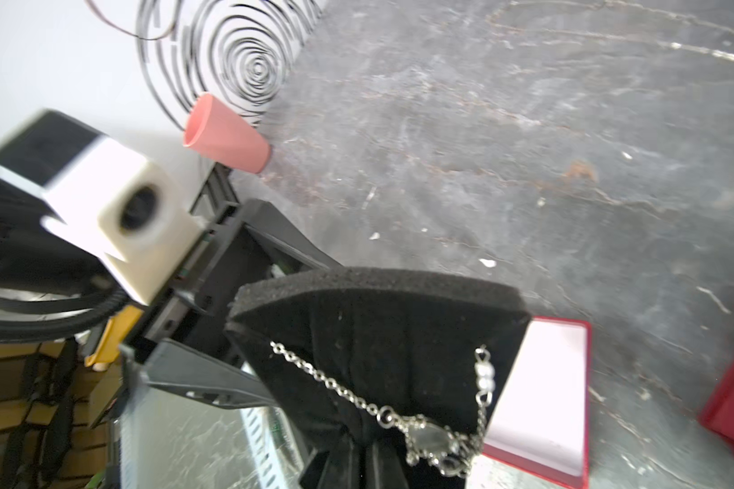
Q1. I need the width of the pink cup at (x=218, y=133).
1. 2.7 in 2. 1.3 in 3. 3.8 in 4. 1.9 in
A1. 1

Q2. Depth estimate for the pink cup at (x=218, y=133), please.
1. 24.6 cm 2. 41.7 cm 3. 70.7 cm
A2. 2

